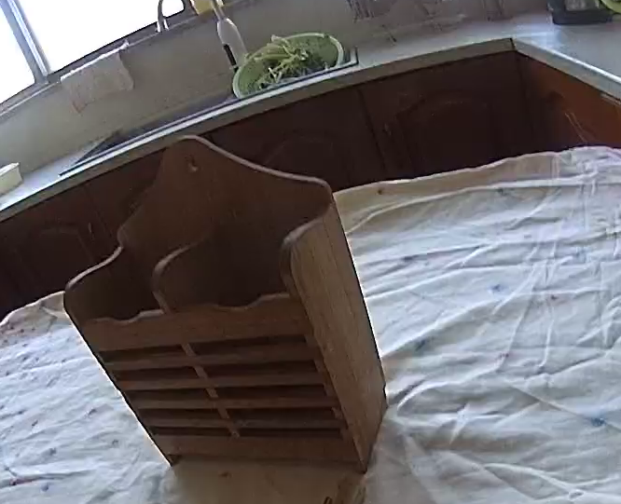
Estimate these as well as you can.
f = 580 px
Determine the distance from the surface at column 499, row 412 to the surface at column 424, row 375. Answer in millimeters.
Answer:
The distance is about 61 mm.
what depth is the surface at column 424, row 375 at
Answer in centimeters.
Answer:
Roughly 35.6 cm.
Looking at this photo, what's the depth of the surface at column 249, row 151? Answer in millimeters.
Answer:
Roughly 1329 mm.
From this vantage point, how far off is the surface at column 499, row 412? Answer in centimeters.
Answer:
Its depth is about 30.8 cm.
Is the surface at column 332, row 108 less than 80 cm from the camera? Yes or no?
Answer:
no
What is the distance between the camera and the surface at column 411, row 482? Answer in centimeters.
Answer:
Maybe 28.3 cm.
